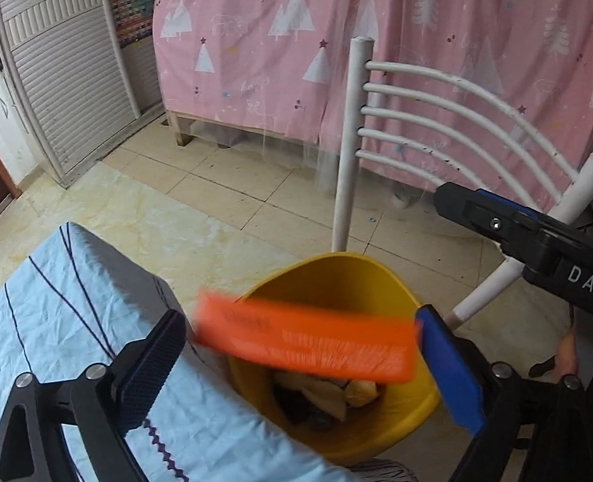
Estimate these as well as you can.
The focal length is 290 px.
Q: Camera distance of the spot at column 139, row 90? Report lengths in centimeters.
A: 165.3 cm
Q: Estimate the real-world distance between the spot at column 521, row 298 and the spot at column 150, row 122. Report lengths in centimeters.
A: 250.2 cm
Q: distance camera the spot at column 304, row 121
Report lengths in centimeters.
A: 107.5 cm
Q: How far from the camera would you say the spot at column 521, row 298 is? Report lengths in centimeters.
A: 94.4 cm
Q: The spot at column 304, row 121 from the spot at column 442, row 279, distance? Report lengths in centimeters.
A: 82.6 cm
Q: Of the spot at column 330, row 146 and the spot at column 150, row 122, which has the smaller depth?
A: the spot at column 330, row 146
